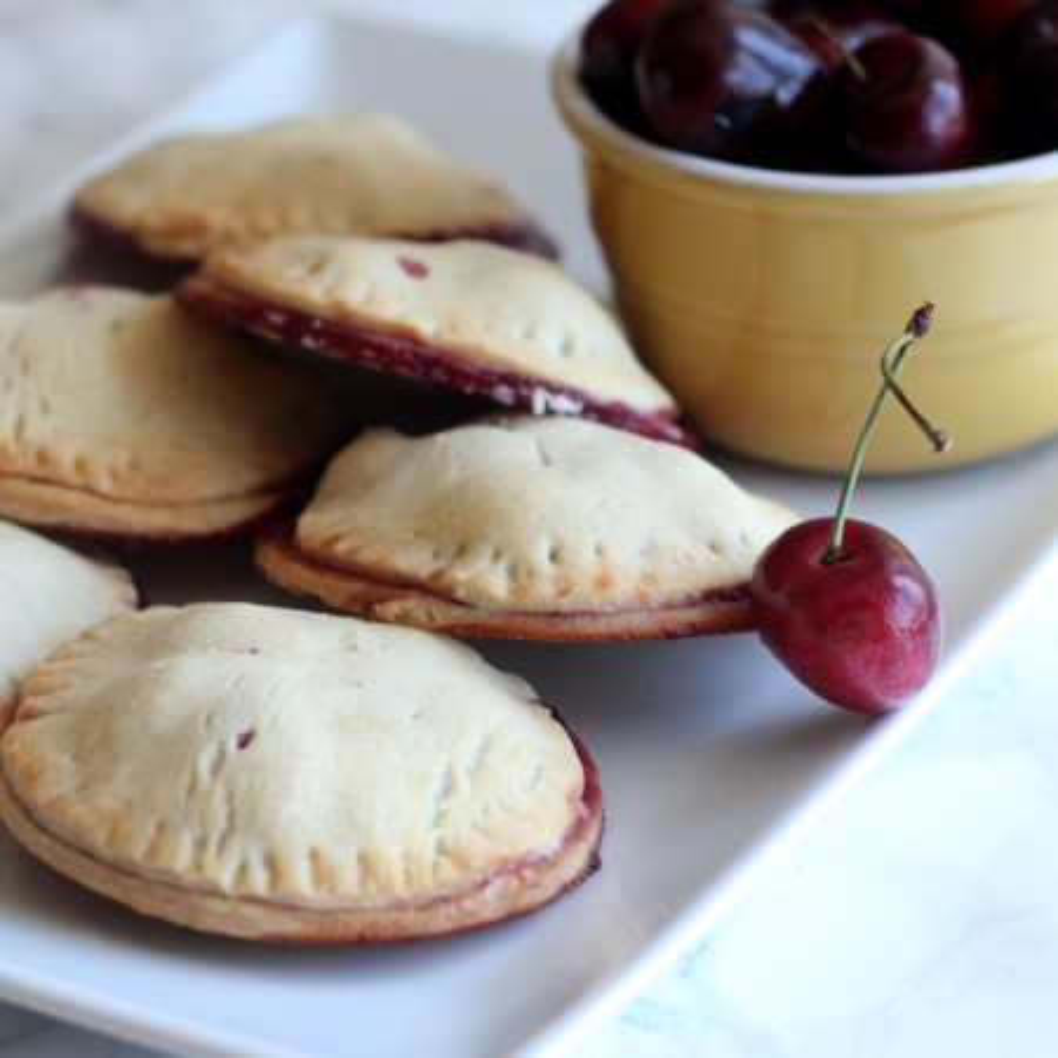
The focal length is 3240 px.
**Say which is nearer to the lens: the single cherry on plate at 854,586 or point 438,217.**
the single cherry on plate at 854,586

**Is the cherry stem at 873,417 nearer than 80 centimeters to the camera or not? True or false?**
true

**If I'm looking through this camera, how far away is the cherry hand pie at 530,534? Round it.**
43 centimeters

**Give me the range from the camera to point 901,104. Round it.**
46 centimeters

